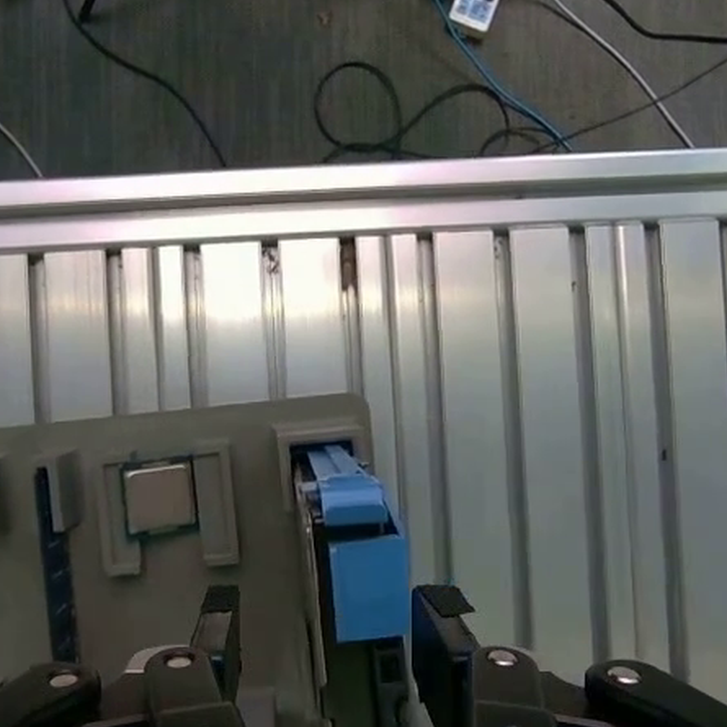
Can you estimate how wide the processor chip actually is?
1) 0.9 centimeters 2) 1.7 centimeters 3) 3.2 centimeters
3
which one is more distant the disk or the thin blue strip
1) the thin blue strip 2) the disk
1
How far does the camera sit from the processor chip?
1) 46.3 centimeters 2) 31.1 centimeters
2
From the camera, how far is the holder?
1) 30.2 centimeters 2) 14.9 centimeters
1
